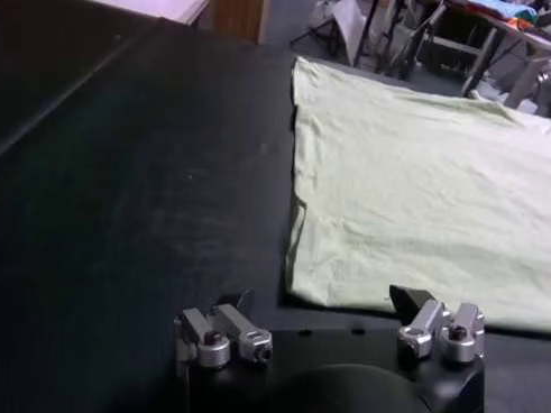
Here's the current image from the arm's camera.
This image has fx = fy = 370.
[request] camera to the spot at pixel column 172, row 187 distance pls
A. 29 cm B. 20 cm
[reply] A
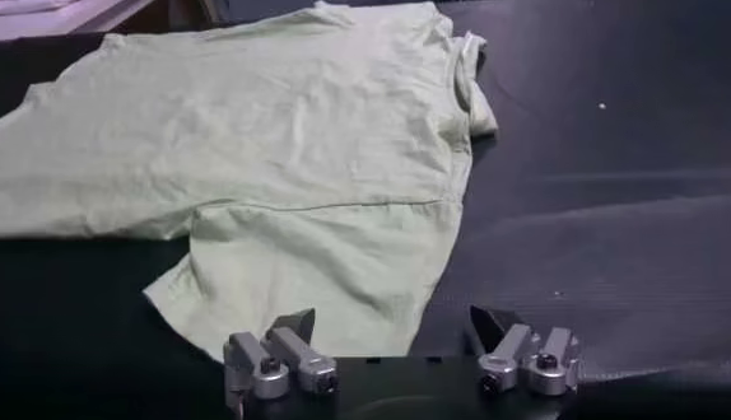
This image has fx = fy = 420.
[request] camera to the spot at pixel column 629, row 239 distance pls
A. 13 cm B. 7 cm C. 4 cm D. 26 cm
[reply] D
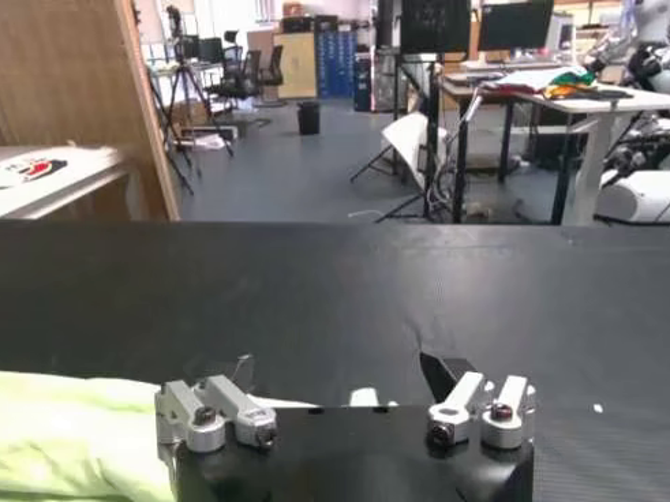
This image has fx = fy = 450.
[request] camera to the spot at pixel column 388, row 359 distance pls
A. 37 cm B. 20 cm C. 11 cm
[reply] A
